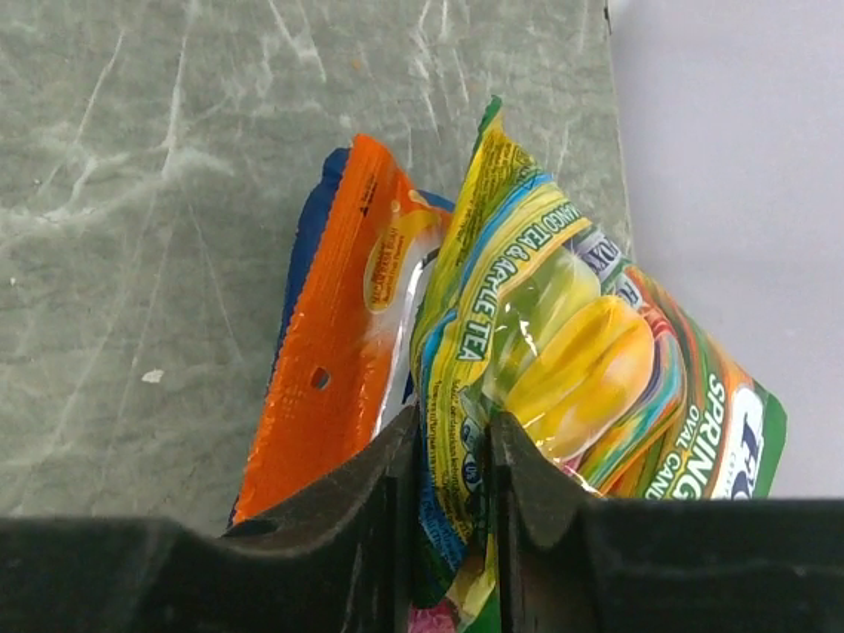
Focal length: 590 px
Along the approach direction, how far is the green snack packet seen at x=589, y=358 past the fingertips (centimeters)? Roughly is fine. The green snack packet seen at x=589, y=358: 1 cm.
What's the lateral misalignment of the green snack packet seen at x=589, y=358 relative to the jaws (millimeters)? Around 30 mm to the right.
